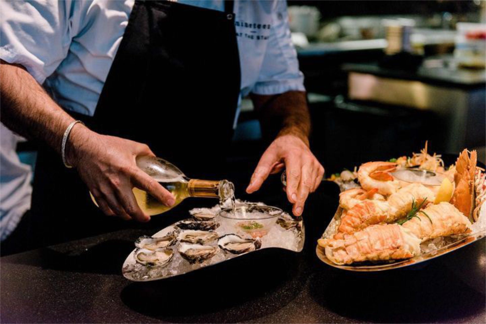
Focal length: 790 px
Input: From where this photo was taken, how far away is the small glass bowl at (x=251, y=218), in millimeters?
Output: About 1183mm from the camera.
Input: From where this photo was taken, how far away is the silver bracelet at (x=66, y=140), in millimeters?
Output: About 1238mm from the camera.
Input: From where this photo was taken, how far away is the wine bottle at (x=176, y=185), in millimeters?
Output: About 1240mm from the camera.
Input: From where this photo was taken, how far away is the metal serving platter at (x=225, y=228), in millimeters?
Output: About 1185mm from the camera.
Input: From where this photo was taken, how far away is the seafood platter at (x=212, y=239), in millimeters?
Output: About 1140mm from the camera.
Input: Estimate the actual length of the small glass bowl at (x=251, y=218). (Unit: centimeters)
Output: Roughly 8.8cm.
